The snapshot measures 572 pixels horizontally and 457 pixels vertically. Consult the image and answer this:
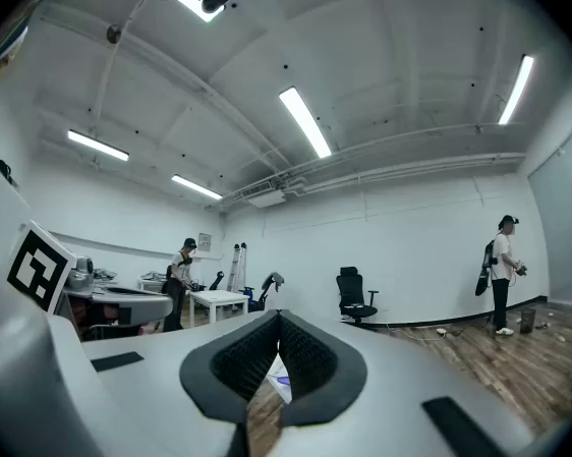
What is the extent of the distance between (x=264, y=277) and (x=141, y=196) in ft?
12.06

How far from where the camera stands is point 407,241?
2.38m

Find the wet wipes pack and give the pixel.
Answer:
(281, 380)

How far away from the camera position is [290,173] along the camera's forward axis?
2755 mm

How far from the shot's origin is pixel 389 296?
2.33 m

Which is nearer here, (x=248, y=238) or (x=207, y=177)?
(x=207, y=177)

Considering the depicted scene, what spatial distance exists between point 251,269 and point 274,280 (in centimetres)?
116.1

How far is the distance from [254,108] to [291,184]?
65.82 inches

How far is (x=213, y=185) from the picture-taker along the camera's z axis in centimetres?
378.7

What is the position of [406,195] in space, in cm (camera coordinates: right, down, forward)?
(234.4, -64.3, 253.5)

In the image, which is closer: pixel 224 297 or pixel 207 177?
pixel 224 297

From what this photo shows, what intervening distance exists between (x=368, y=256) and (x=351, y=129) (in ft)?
8.24

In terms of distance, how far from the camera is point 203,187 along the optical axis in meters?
2.98

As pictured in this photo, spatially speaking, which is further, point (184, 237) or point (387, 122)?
point (184, 237)

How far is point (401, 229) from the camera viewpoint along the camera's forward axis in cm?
248.1

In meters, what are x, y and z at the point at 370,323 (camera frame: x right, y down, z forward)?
(1.590, 1.739, 2.366)

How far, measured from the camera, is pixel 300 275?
3268 millimetres

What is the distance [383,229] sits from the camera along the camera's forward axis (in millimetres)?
2657
